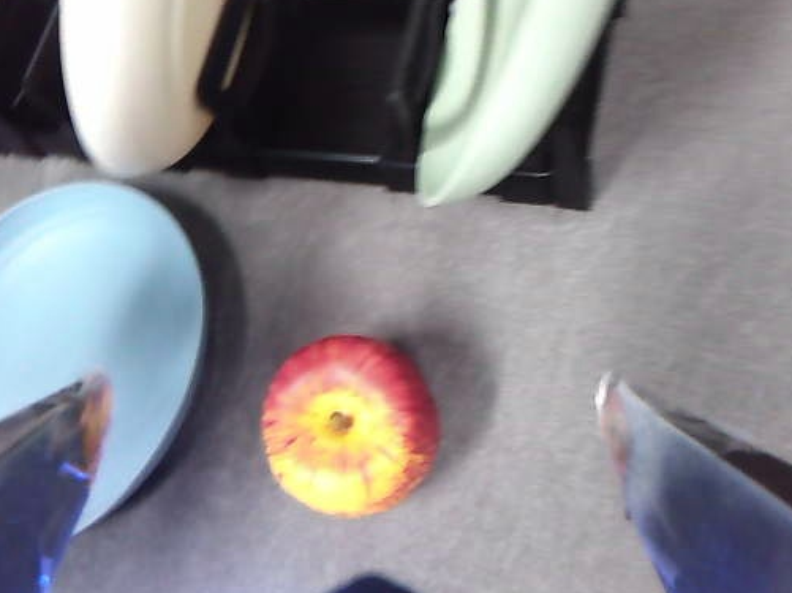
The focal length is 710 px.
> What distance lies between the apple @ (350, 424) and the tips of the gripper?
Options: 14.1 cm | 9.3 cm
14.1 cm
